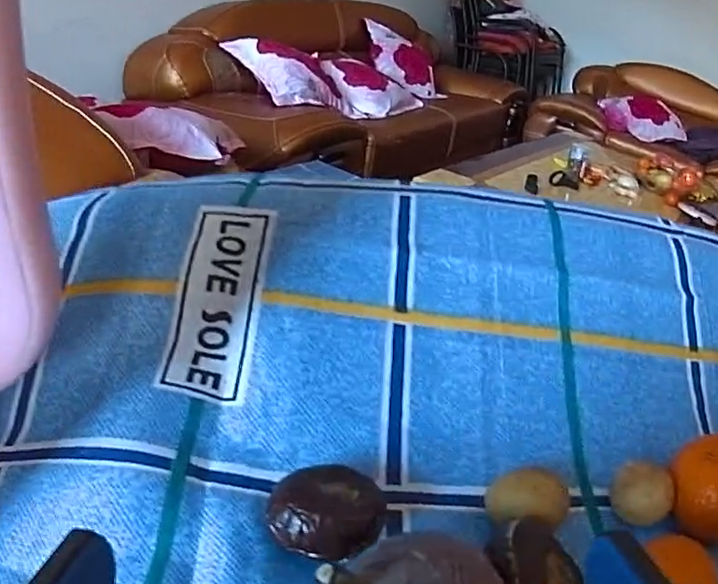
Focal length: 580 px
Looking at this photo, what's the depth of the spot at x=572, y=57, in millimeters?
3755mm or so.
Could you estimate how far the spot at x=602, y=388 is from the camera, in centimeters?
Roughly 24.0cm from the viewpoint.
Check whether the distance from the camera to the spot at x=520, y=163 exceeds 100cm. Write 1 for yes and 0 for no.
1
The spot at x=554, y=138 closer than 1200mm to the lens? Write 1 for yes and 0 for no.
0
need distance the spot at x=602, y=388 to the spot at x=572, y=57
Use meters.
Just about 4.205m.
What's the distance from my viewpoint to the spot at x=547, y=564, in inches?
Estimated at 5.8in.
